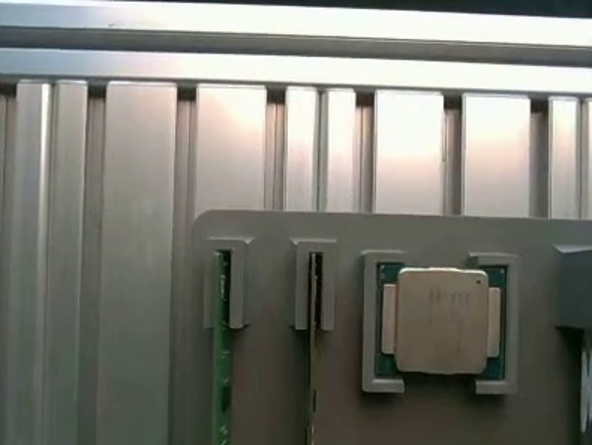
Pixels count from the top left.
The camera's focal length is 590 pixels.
How far is pixel x=430, y=351 from me, looking through this camera? Use m. Answer: 0.237 m
How far is pixel x=486, y=125 from me, looking through this camera? Use m. Answer: 0.271 m
How far is pixel x=89, y=333 from me, looking through this camera? Use m. Answer: 0.255 m
How far is pixel x=84, y=50 from me, looking through this camera? Use m. Answer: 0.273 m
How far is pixel x=334, y=327 from me, looking through this camera? Use m. Answer: 0.250 m
How far is pixel x=0, y=44 from me, looking through this camera? Use m. Answer: 0.272 m
